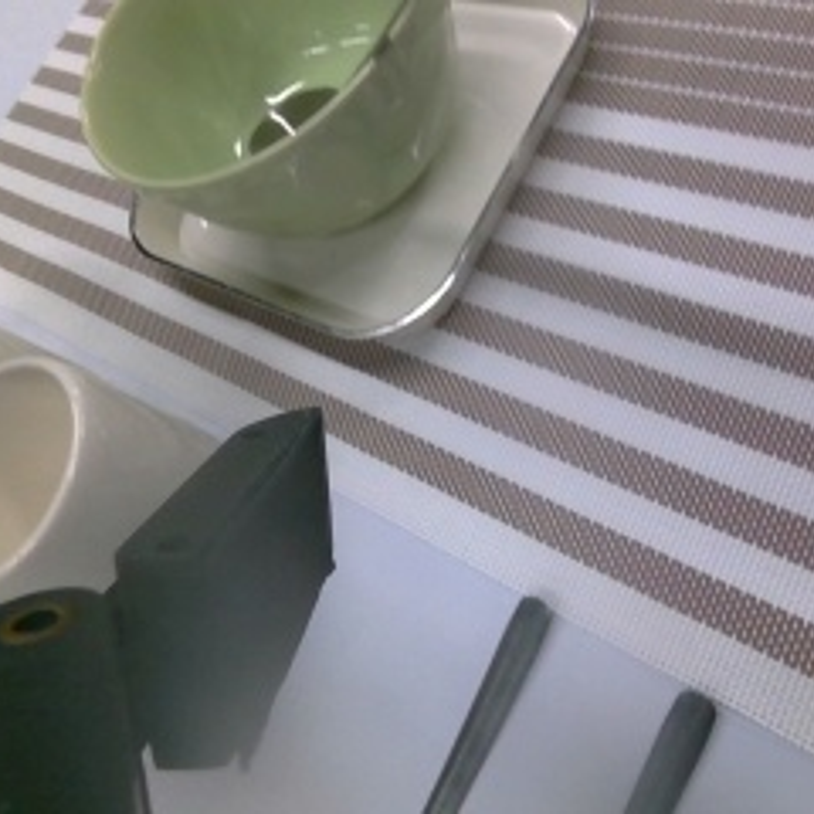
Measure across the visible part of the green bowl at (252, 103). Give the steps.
Real size ≈ 11.0 cm
Edge pixels: (83, 118), (442, 118)
Size in the image = 442 − 83 = 359 px
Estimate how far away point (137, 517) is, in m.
0.193
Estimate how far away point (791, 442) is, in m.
0.186
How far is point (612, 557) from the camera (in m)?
0.192
